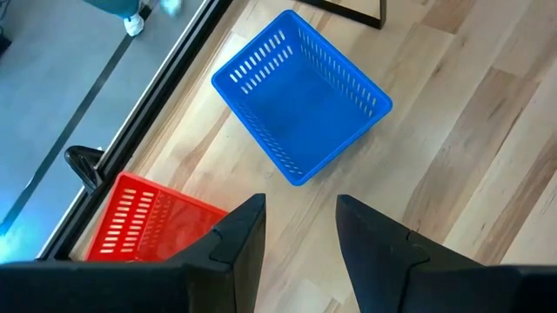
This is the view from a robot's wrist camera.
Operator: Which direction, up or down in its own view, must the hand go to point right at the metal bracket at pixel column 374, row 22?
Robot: Up.
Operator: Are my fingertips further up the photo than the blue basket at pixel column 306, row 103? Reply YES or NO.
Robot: NO.
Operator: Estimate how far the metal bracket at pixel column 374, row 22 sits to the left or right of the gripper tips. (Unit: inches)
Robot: Right 3.8 in.
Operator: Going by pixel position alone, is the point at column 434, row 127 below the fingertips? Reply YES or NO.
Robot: NO.
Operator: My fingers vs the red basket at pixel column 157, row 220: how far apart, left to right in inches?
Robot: Left 6.4 in.
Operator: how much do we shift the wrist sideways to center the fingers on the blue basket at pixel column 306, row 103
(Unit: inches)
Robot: Right 0.7 in.
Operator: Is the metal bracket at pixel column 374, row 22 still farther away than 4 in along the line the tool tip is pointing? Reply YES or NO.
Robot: YES.
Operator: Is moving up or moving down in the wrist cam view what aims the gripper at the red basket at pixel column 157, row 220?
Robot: Down.
